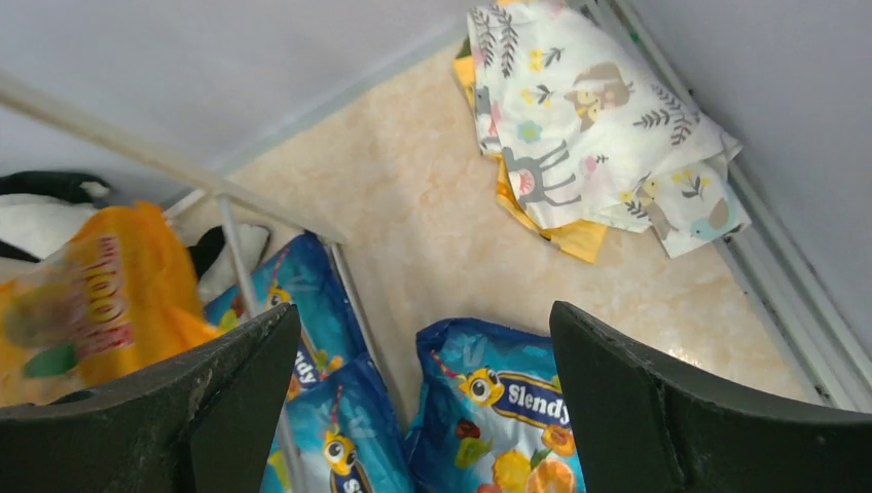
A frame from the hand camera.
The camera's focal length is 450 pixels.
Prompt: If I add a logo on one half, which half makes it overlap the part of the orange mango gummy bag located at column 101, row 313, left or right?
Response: left

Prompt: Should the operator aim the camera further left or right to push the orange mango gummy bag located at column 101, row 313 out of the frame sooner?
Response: right

